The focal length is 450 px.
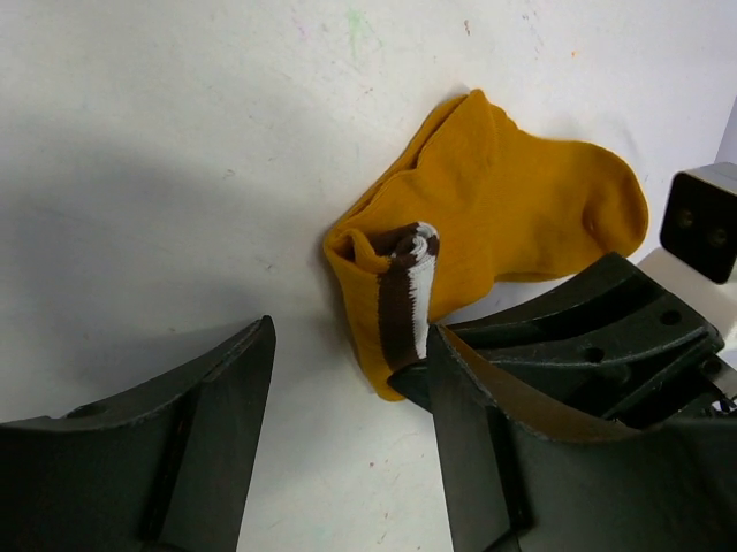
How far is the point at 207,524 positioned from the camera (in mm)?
90

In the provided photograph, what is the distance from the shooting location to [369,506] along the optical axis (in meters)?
0.224

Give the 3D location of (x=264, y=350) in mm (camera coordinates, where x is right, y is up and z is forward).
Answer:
(-31, -21, 136)

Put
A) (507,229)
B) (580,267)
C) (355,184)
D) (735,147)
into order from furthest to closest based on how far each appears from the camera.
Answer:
1. (735,147)
2. (580,267)
3. (507,229)
4. (355,184)

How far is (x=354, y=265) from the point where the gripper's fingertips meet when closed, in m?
0.023

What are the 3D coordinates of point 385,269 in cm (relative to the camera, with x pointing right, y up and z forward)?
(0.6, 0.3, 15.0)

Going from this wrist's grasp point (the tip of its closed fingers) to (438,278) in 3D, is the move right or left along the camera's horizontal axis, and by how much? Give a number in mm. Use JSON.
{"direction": "right", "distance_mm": 39}

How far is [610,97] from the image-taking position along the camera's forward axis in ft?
1.007

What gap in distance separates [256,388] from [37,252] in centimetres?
6.3

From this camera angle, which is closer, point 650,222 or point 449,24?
point 449,24

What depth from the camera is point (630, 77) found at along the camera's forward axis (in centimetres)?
32.3

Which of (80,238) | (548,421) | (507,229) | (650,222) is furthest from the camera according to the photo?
(650,222)

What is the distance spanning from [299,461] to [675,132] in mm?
473

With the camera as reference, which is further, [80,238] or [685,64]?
[685,64]

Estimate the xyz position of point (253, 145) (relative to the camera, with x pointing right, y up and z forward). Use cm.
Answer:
(-3.4, 4.0, 13.4)

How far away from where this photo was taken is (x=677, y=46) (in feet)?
1.247

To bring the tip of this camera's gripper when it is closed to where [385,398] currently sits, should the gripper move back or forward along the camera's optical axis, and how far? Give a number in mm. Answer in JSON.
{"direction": "forward", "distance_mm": 45}

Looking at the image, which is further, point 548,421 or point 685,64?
point 685,64

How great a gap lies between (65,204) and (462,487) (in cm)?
11.1

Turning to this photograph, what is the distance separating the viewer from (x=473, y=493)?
3.45 inches

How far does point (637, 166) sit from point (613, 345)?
0.274m

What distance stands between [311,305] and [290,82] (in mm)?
75

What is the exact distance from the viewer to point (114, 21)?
0.334 feet

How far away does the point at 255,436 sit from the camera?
0.416 feet

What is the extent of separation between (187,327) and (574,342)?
148 millimetres

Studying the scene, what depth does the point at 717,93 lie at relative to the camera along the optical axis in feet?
1.715

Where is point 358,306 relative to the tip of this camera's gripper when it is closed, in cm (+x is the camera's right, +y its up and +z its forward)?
(0.3, 0.8, 1.2)
